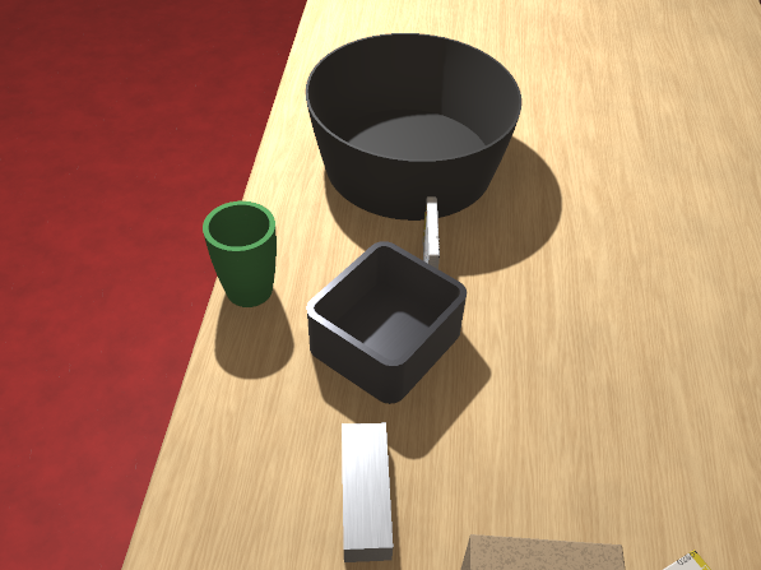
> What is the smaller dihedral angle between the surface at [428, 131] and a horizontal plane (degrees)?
about 0°
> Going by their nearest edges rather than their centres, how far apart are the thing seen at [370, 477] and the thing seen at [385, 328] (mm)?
about 30 mm
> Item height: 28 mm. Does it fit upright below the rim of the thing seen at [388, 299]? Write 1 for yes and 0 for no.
1
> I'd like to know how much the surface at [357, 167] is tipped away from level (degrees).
about 80°
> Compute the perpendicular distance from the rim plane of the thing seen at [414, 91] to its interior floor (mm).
about 80 mm
